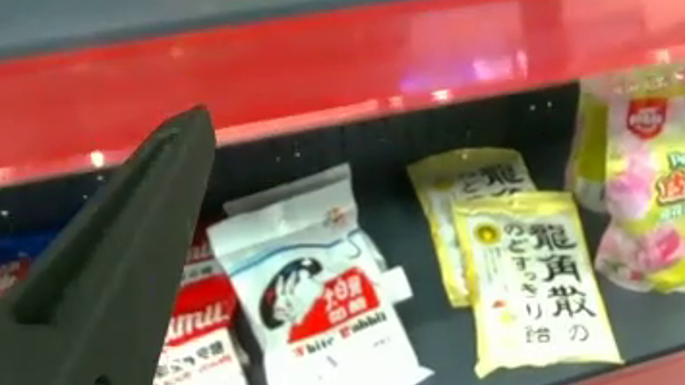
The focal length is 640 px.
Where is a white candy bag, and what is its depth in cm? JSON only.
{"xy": [293, 252], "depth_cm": 60.3}
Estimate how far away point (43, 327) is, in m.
0.08
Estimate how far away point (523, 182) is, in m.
0.71
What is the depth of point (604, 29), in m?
0.25
